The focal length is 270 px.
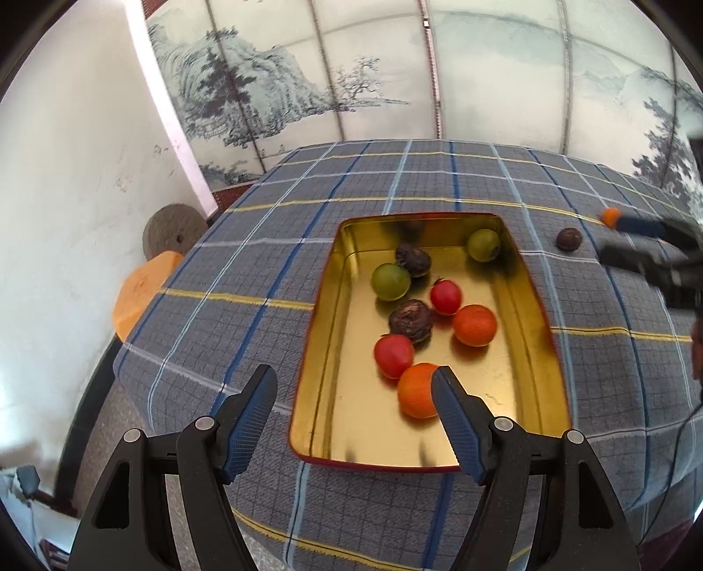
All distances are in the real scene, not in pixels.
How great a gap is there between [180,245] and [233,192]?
0.47 m

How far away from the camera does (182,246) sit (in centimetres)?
136.3

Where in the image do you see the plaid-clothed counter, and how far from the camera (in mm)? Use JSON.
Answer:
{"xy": [440, 176], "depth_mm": 422}

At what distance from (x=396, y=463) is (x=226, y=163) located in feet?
5.51

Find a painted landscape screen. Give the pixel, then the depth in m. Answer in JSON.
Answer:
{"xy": [308, 75], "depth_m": 0.881}

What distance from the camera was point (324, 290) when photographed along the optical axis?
0.23 meters

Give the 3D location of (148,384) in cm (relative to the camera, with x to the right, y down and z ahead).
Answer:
(-24.2, 10.3, 24.0)

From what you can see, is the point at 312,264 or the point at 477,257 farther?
the point at 312,264

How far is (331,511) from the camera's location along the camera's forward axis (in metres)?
0.15

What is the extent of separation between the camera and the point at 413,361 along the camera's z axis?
194 millimetres

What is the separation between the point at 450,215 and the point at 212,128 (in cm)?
152.6

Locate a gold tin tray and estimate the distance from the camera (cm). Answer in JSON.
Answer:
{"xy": [327, 387], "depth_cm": 21.0}

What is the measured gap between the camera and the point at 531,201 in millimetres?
336

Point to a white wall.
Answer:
(79, 154)

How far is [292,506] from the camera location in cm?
15.2

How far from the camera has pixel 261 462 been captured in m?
0.18

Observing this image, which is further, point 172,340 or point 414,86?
point 414,86

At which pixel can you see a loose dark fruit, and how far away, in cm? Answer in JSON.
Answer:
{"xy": [569, 240], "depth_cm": 24.5}

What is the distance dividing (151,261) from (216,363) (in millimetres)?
828

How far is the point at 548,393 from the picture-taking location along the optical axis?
0.466 feet

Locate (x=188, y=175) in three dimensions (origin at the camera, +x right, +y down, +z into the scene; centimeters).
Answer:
(-107.3, -79.8, 139.8)

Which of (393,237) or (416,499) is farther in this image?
(393,237)
